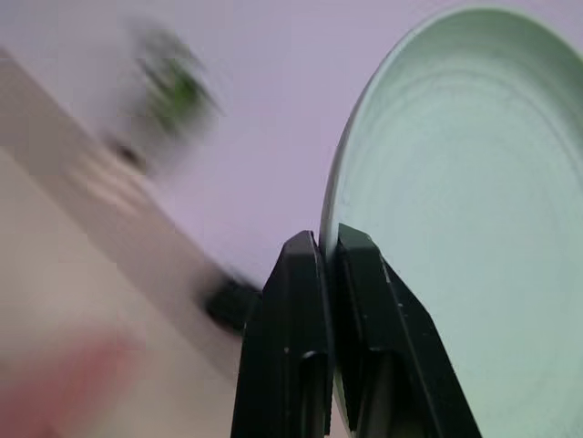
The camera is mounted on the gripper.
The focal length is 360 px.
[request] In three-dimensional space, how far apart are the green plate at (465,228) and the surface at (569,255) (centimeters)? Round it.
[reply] 6
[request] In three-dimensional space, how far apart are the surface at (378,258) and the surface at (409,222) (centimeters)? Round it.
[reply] 6
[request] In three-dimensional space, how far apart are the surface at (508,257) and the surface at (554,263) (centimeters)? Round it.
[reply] 3
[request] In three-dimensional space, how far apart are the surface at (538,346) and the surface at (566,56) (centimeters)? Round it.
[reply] 12
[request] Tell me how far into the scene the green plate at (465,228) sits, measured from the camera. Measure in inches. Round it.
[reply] 5
